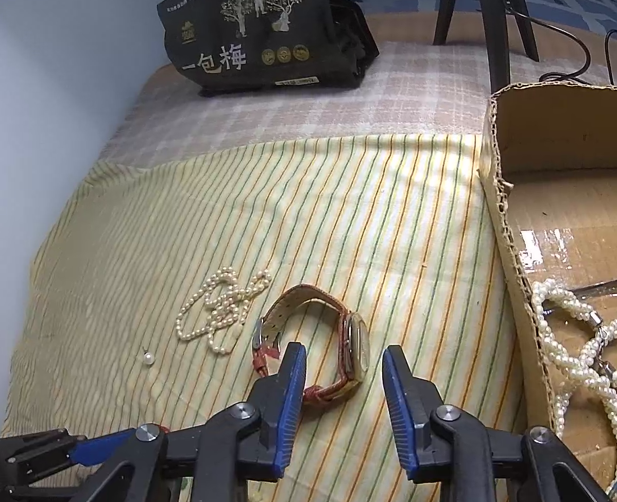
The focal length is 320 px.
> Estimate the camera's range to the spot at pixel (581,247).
12.1 cm
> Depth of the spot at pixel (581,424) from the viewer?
8.5 cm
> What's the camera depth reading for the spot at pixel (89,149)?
41.0 cm
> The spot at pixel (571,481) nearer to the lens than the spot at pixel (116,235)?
yes
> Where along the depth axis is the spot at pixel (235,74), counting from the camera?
29.6 cm
